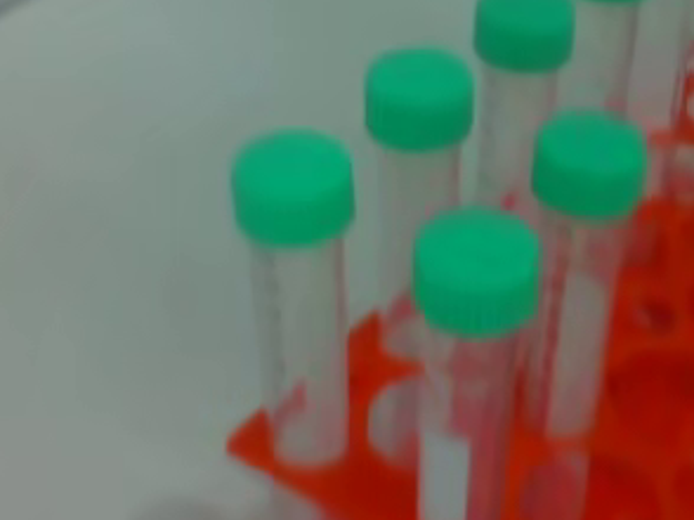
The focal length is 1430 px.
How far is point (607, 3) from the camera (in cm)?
31.9
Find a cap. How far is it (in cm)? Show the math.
Position in the image: (289, 180)
Edge pixels: (232, 189), (352, 189)
Size in pixels = 352 - 232 = 120 px
Real size: about 1.9 cm
Depth = focal length * real size / size in pixels = 1430 * 1.9 / 120 = 22.6 cm
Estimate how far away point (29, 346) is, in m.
0.36
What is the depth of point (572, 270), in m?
0.26
